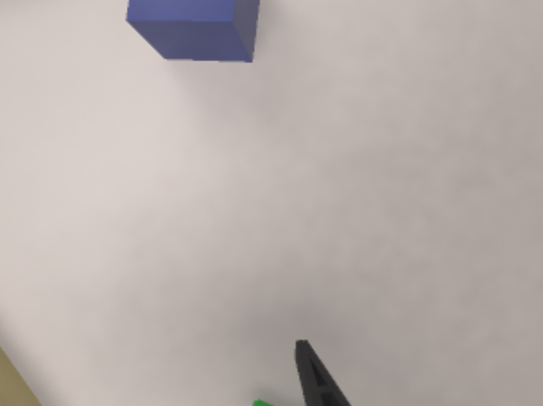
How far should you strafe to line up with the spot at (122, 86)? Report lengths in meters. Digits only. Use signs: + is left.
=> 0.016
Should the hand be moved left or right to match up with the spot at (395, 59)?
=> right
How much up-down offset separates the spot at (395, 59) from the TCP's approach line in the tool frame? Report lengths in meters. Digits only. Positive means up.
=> 0.071
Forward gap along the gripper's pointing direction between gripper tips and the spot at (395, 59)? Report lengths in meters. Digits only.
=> 0.064
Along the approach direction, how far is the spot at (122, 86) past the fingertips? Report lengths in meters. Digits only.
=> 0.087
